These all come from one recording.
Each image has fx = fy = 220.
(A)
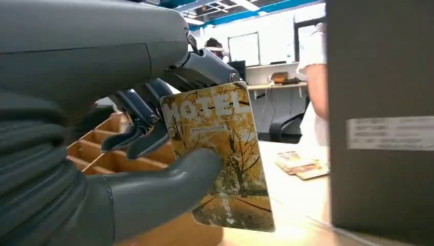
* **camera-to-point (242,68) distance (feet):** 10
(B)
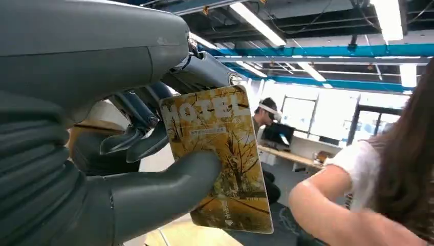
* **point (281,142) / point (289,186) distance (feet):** 2
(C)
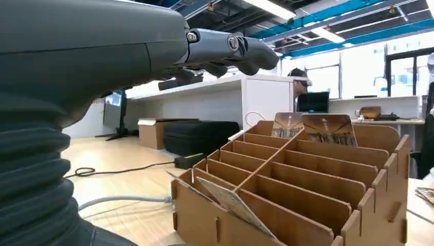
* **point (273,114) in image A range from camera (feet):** 10
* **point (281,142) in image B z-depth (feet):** 10
